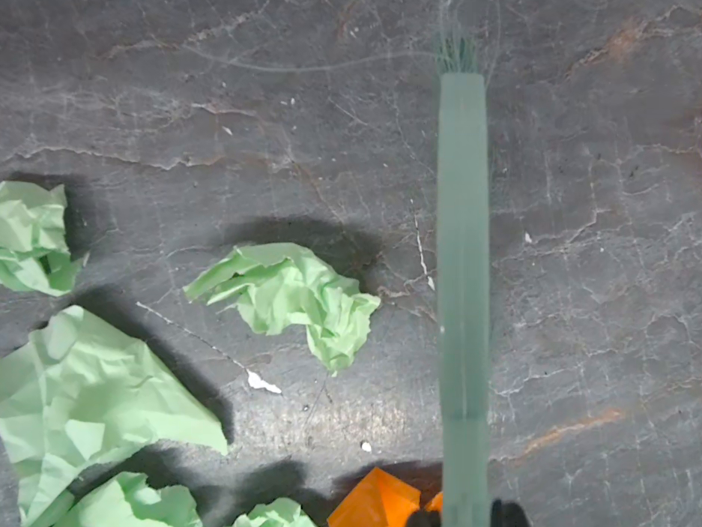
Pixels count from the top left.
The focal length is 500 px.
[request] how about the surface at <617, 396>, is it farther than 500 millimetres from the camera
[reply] No
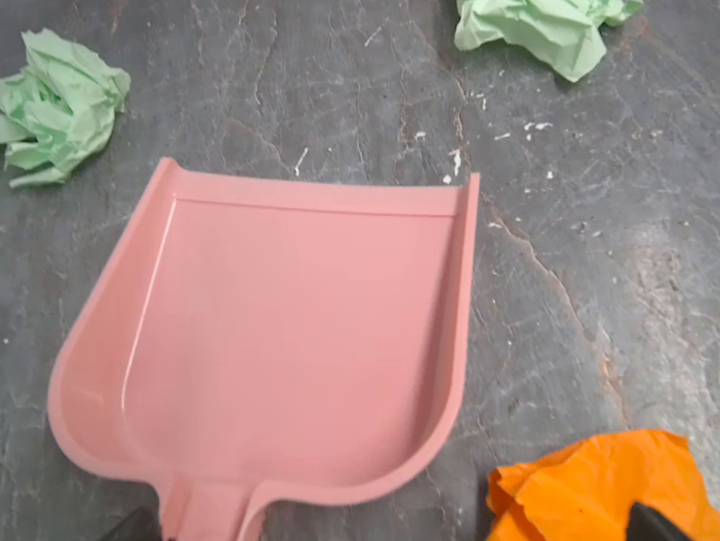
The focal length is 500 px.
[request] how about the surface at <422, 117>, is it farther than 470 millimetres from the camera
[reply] No
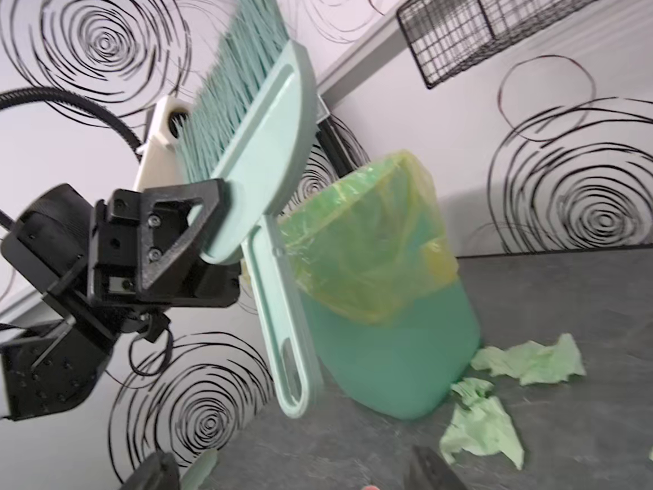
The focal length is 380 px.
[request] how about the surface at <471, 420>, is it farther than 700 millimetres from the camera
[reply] No
